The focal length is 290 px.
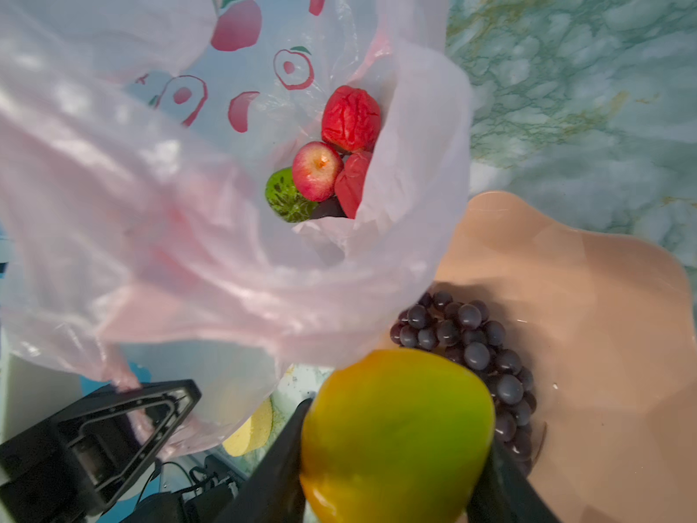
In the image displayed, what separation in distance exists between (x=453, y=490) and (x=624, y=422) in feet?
0.615

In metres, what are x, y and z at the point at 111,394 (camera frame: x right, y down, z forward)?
(-0.153, 0.081, 0.211)

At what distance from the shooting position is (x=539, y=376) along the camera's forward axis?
213 millimetres

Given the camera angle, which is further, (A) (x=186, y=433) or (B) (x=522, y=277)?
(A) (x=186, y=433)

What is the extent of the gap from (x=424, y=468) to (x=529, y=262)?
0.188 metres

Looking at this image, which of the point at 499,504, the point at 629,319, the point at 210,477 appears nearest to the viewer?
the point at 499,504

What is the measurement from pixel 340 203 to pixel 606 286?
0.237 m

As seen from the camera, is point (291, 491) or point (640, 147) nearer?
point (291, 491)

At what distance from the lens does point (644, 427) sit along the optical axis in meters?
0.160

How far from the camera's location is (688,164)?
169mm

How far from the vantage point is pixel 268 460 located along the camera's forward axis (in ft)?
0.240

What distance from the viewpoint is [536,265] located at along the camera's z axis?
0.203 meters

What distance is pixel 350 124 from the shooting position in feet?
1.025

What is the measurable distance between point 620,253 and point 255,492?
0.203 meters

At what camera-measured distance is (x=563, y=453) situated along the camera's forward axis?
195 millimetres

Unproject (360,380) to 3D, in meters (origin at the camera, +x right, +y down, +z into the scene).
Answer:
(0.004, 0.030, 0.079)

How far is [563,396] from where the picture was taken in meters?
0.201

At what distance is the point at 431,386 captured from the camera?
0.250 ft

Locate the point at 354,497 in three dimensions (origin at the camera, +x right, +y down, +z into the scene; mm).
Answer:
(2, 52, 71)

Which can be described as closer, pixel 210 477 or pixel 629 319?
pixel 629 319

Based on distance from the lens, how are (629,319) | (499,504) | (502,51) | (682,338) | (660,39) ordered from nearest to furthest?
(499,504), (682,338), (629,319), (660,39), (502,51)

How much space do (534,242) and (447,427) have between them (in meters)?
0.174

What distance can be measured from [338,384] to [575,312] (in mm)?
196
